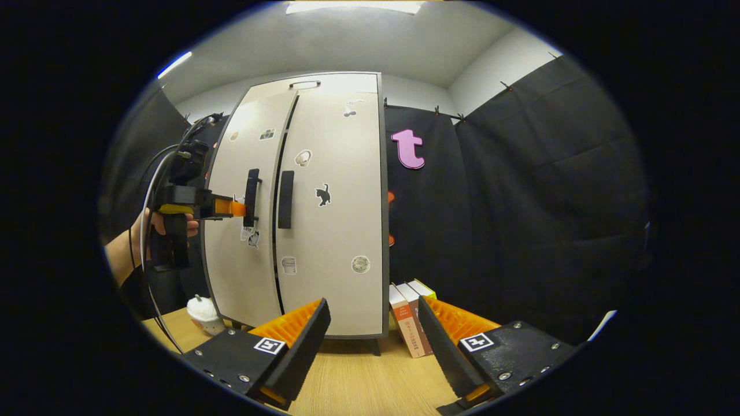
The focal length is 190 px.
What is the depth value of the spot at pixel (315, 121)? approximately 17.9 in
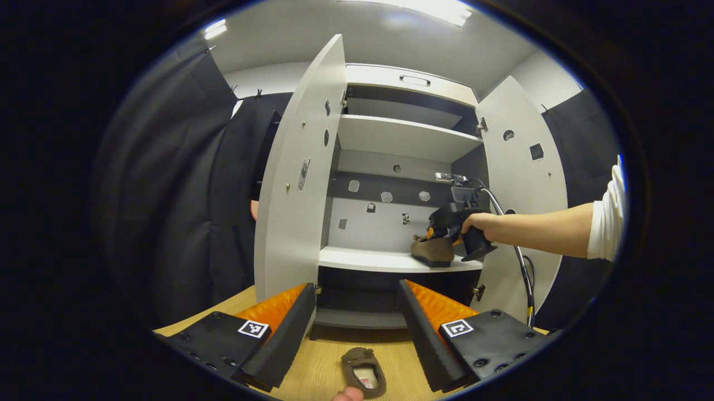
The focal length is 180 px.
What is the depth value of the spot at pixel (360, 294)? approximately 22.4 in
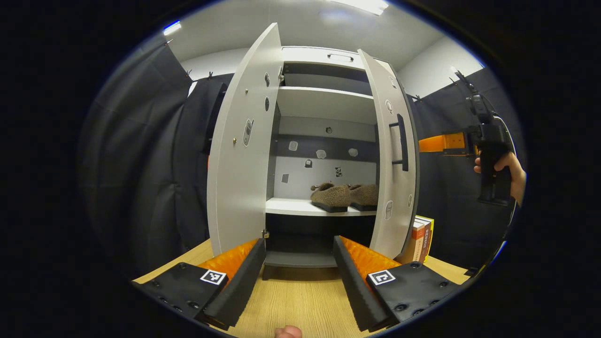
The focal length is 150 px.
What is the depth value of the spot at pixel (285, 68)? approximately 18.8 in
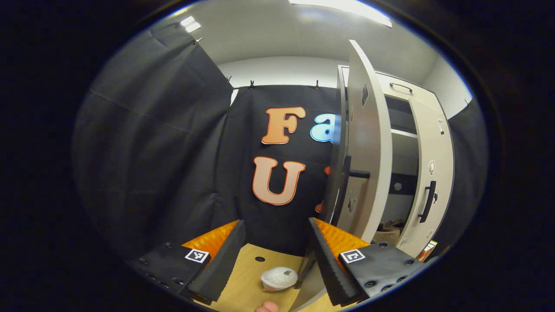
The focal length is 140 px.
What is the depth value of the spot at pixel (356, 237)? approximately 3.4 in
